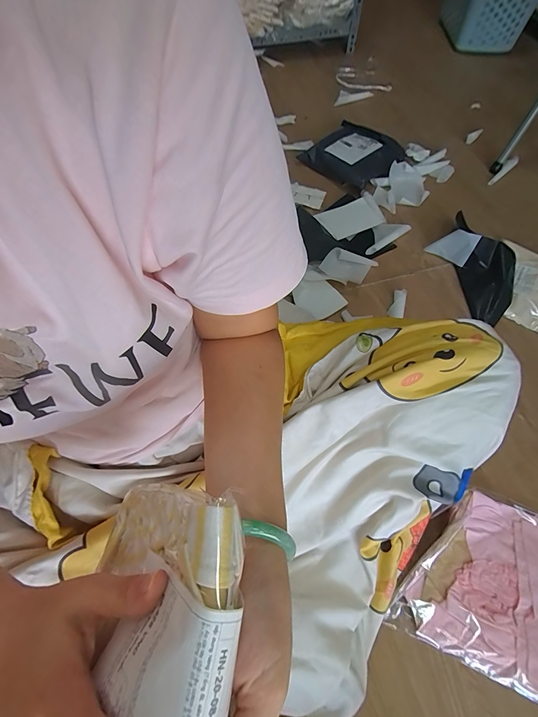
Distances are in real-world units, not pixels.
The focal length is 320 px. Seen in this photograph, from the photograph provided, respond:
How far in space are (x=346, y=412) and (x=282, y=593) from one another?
21.8cm

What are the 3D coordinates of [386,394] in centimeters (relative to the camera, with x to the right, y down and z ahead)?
(13.4, 4.1, 36.8)

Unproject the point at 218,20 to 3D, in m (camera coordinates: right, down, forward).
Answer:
(-0.019, -0.123, 0.118)

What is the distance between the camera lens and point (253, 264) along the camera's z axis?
20.9 centimetres

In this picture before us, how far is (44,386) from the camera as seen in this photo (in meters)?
0.222

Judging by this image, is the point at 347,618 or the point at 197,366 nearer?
the point at 197,366

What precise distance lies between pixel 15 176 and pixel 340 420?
341 mm

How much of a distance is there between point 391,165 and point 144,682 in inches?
42.81

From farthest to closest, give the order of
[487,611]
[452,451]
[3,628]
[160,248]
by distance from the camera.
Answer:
1. [487,611]
2. [452,451]
3. [3,628]
4. [160,248]

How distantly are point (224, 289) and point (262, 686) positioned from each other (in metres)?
0.221

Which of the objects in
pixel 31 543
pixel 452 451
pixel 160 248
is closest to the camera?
pixel 160 248

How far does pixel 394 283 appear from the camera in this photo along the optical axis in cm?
74.5

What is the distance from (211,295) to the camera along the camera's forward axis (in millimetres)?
229

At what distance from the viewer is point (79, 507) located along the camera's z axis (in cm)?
34.8

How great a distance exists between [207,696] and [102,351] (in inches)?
6.95

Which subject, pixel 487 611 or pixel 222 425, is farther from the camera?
pixel 487 611

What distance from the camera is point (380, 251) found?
788 millimetres

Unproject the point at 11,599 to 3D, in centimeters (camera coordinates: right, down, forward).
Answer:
(-16.2, 15.2, 20.4)

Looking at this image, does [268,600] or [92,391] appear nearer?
[268,600]

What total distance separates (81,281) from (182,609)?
16.9 centimetres

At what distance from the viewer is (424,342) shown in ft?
1.310

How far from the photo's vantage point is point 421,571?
47.1 centimetres

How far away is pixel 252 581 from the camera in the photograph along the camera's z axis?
7.32 inches
